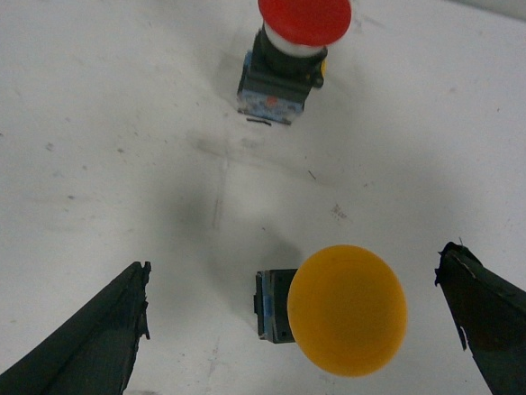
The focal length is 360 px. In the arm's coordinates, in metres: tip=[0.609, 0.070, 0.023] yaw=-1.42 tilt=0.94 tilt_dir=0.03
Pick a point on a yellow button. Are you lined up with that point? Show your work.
Yellow button: at (348, 308)
Spot straight below the gripper: (238, 294)
Offset right in the picture: about 0.023 m
Offset up in the picture: about -0.012 m
Picture right, in the arm's axes = (cos(yaw), sin(yaw)) = (cos(-1.42), sin(-1.42)) = (0.150, -0.989)
Picture up, in the arm's axes = (-sin(yaw), cos(yaw)) = (0.989, 0.150)
Move = offset right * picture right + offset up * picture up = 0.023 * (0.150, -0.989) + (-0.012) * (0.989, 0.150) = (-0.008, -0.025) m
New position = tip + move = (0.609, 0.070) + (-0.008, -0.025) = (0.601, 0.045) m
Length of the move = sqrt((-0.008)^2 + (-0.025)^2) = 0.026 m
Lined up (within 0.02 m)? 0.026 >= 0.02, so no
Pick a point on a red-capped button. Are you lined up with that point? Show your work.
Red-capped button: at (303, 5)
Spot straight below the gripper: (238, 294)
Offset right in the picture: about 0.013 m
Offset up in the picture: about 0.103 m
Picture right, in the arm's axes = (cos(yaw), sin(yaw)) = (cos(-1.42), sin(-1.42)) = (0.150, -0.989)
Picture up, in the arm's axes = (-sin(yaw), cos(yaw)) = (0.989, 0.150)
Move = offset right * picture right + offset up * picture up = 0.013 * (0.150, -0.989) + 0.103 * (0.989, 0.150) = (0.104, 0.003) m
New position = tip + move = (0.609, 0.070) + (0.104, 0.003) = (0.713, 0.073) m
Length of the move = sqrt(0.104^2 + 0.003^2) = 0.104 m
Lined up (within 0.02 m)? 0.104 >= 0.02, so no
